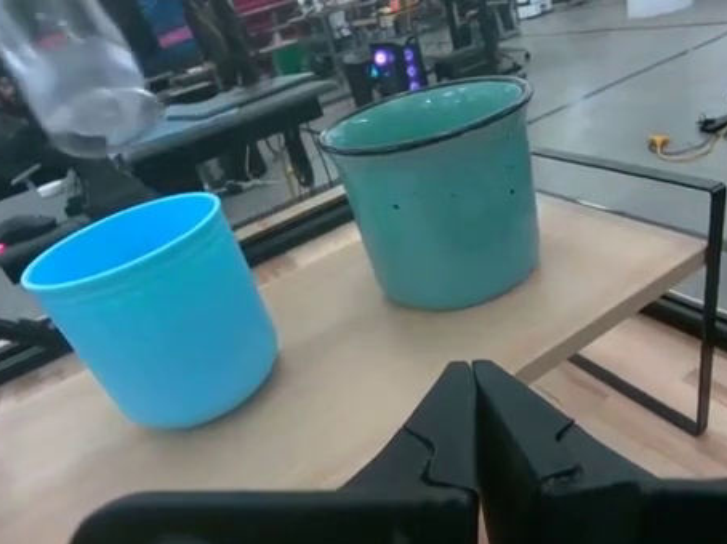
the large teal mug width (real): 92 millimeters
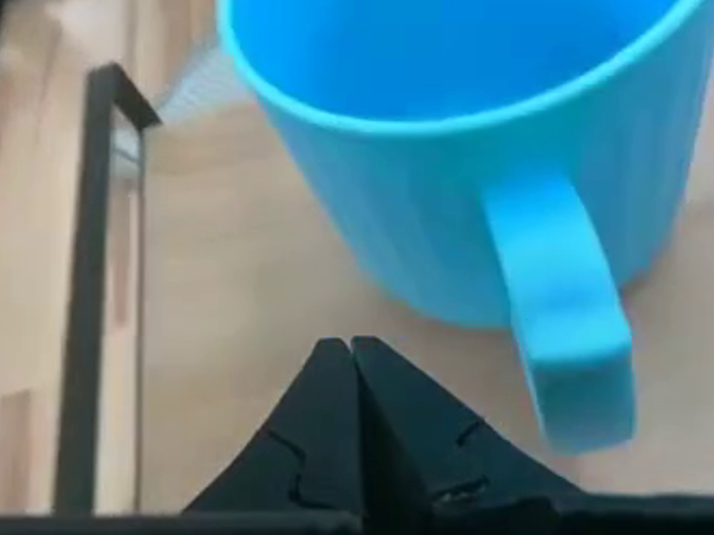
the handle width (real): 14 millimeters
